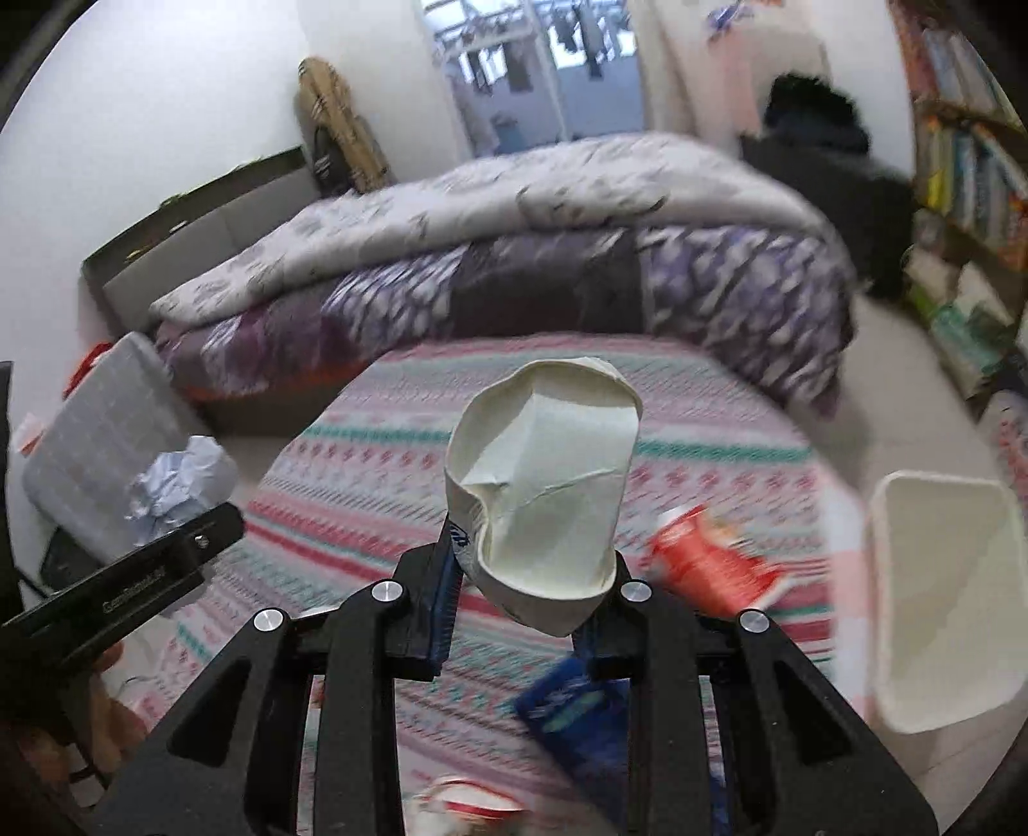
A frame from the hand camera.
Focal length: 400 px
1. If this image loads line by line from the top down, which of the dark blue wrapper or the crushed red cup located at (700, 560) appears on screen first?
the crushed red cup
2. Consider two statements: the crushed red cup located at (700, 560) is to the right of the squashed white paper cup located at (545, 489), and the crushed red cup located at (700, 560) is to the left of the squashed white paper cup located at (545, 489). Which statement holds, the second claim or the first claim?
the first claim
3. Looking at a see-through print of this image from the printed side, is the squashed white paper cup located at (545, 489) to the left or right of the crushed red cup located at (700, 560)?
left
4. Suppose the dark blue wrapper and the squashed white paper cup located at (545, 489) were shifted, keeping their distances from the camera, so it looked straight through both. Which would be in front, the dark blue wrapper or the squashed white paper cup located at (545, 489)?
the squashed white paper cup
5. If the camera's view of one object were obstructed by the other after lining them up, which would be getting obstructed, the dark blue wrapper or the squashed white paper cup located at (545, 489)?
the dark blue wrapper
